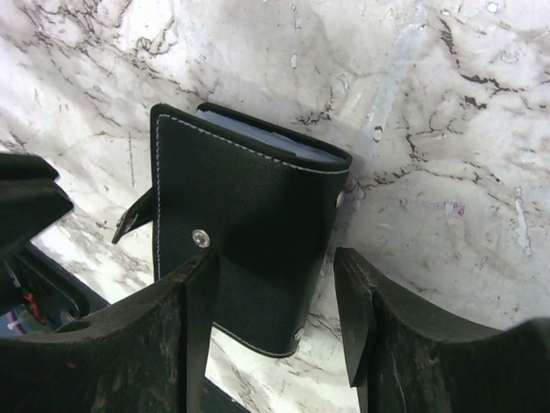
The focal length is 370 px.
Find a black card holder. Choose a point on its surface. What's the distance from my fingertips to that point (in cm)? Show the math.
Where the fingertips would meet: at (277, 255), depth ≈ 14.9 cm
Black card holder: at (242, 198), depth ≈ 13.8 cm
Ahead = object depth − fingertip depth = 13.8 − 14.9 = -1.1 cm
Right of the fingertips ≈ -1.2 cm
Down from the fingertips ≈ -2.2 cm
Distance = √(ahead² + right² + down²) = √((-1.1)² + (-1.2)² + (-2.2)²) = 2.7 cm
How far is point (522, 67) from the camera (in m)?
0.103
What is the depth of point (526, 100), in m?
0.105
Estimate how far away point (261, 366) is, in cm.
22.0
